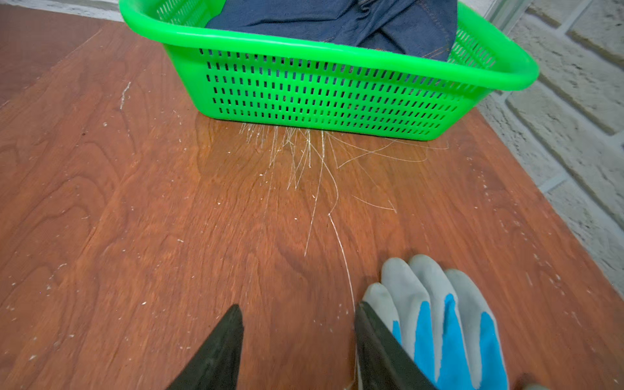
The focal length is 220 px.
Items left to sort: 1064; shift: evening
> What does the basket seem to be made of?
It seems to be made of plastic.
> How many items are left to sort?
1064 items
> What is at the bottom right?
Glove
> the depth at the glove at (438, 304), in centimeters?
14.6
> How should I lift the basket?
Grip it by the rim.
